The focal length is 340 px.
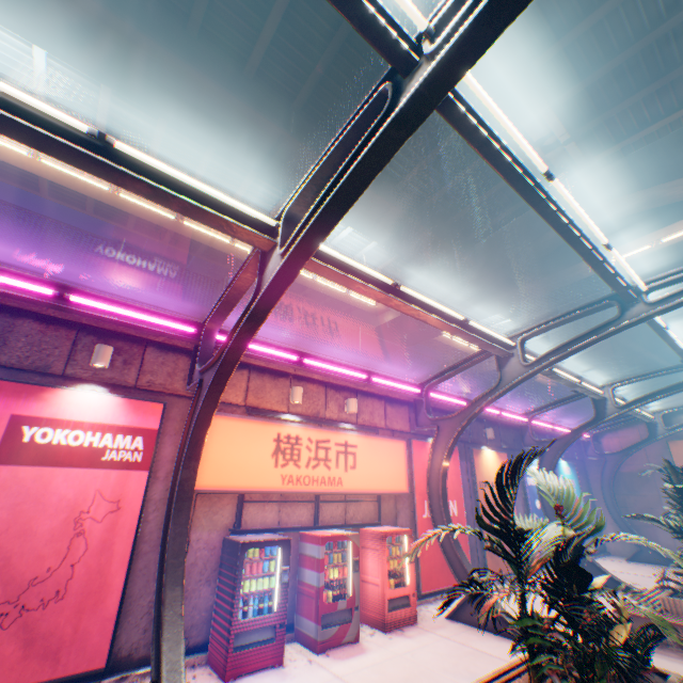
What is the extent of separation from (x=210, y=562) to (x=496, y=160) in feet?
28.3

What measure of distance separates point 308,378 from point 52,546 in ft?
20.1

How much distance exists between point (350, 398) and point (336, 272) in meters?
5.12

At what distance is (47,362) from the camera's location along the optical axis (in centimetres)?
628

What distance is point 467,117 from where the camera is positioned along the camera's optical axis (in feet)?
12.4

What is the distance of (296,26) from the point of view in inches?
402

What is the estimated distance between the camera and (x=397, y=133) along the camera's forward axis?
3475 millimetres

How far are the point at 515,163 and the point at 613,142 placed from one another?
1311cm

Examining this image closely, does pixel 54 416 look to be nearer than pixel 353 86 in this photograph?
Yes

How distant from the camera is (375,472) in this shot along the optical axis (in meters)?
9.96

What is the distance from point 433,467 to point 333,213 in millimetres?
8562

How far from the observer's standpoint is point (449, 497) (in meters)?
11.9

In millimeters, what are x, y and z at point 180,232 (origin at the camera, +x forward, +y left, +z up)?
(15938, 7496, 5105)

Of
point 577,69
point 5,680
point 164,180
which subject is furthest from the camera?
point 577,69

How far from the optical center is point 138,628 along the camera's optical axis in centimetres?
598

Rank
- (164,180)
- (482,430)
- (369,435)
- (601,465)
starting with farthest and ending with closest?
(601,465), (482,430), (369,435), (164,180)

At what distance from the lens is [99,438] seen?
6336mm

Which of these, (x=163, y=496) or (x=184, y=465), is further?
(x=163, y=496)

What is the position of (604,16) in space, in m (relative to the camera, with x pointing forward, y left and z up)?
(9.54, -7.35, 9.08)

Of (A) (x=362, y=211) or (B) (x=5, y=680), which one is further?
(A) (x=362, y=211)

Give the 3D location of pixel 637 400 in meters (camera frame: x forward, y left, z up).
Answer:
(12.42, -10.77, -2.15)

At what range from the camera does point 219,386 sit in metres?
5.91

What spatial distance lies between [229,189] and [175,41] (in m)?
6.13
